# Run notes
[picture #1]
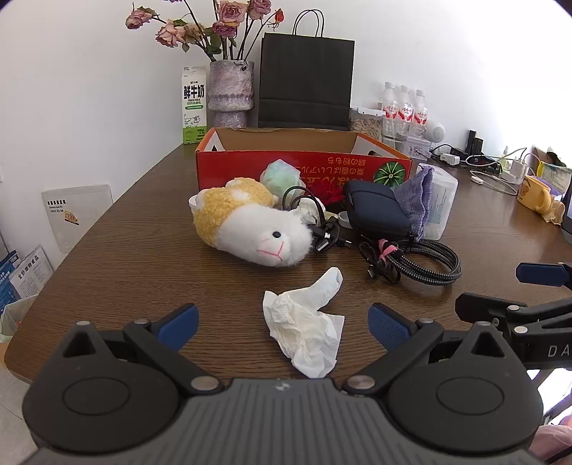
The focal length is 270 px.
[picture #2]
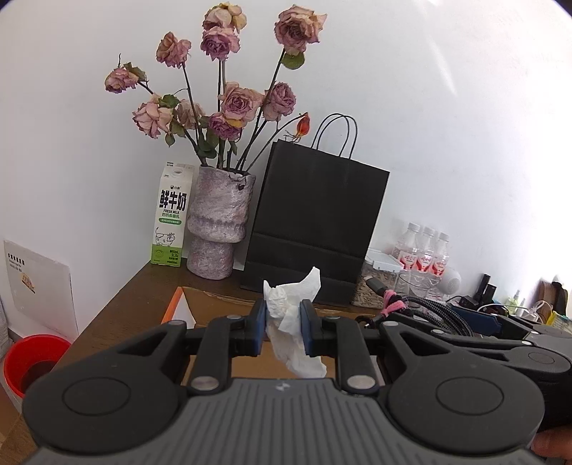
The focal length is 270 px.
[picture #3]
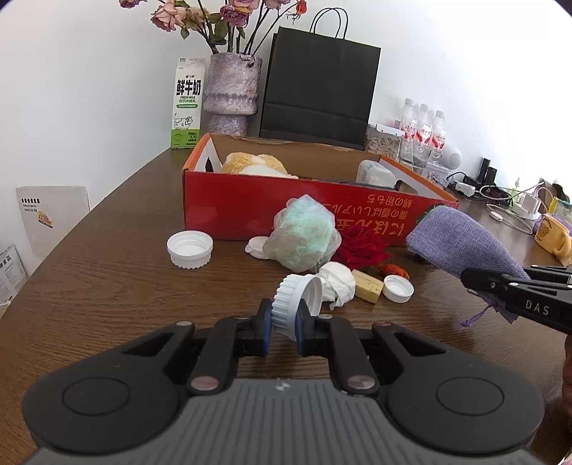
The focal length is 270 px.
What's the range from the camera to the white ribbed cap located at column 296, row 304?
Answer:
roughly 12.7 centimetres
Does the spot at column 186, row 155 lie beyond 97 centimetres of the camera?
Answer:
no
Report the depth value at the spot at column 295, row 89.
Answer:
roughly 54.8 centimetres
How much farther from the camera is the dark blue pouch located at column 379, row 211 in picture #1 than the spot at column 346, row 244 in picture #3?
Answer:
3.6 centimetres
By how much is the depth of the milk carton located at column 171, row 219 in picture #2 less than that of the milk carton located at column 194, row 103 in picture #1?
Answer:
10.6 centimetres
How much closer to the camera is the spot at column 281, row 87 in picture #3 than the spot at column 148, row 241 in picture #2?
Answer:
11.4 centimetres
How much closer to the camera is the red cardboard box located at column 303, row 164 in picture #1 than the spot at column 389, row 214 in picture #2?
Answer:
31.8 centimetres
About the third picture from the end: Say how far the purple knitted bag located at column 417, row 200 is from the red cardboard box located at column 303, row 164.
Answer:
roughly 16.0 centimetres
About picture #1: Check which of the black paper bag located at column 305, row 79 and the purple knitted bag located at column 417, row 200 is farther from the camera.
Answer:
the black paper bag
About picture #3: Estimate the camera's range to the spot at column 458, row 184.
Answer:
roughly 68.0 centimetres
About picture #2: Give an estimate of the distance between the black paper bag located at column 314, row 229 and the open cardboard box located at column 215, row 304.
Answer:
roughly 27.1 centimetres
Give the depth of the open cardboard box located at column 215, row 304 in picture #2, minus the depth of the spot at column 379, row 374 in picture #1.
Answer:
33.0 centimetres
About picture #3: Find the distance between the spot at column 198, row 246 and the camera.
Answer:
roughly 22.3 centimetres
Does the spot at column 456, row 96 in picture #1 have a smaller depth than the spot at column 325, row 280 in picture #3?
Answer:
no
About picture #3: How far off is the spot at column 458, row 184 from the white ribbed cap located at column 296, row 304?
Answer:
roughly 79.0 centimetres
